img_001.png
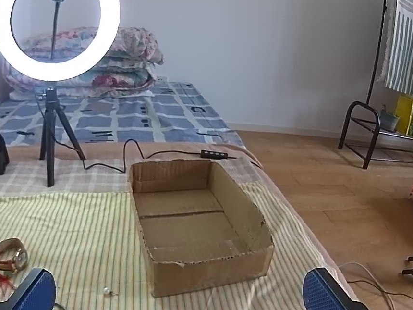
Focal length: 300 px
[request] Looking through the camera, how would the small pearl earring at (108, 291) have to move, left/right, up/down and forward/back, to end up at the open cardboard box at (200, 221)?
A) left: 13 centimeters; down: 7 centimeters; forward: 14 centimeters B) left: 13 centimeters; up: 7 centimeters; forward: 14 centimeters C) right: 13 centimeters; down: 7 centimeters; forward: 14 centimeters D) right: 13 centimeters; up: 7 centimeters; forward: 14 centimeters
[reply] D) right: 13 centimeters; up: 7 centimeters; forward: 14 centimeters
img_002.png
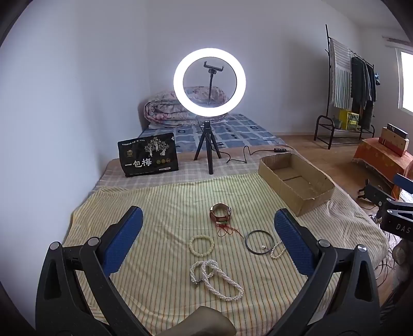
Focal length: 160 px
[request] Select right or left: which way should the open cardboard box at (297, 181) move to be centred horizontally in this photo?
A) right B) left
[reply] B) left
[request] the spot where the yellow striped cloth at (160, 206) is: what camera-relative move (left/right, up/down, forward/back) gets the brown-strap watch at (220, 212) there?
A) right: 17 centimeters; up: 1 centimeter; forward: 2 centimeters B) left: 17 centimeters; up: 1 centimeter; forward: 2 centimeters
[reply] B) left: 17 centimeters; up: 1 centimeter; forward: 2 centimeters
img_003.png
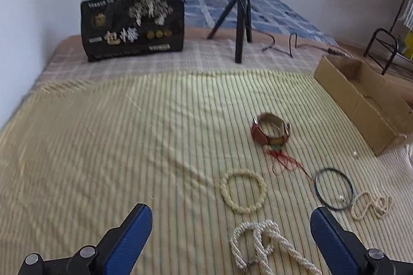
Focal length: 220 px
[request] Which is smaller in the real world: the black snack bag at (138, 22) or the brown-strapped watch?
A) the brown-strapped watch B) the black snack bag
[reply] A) the brown-strapped watch
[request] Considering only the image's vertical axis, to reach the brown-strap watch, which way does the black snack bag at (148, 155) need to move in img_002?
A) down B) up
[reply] A) down
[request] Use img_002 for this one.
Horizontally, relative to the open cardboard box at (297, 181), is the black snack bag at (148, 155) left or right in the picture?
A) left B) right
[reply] A) left
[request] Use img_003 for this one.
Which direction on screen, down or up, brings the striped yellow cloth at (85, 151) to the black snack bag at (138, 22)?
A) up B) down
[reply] A) up
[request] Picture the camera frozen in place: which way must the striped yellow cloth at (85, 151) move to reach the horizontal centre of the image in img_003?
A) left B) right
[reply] B) right
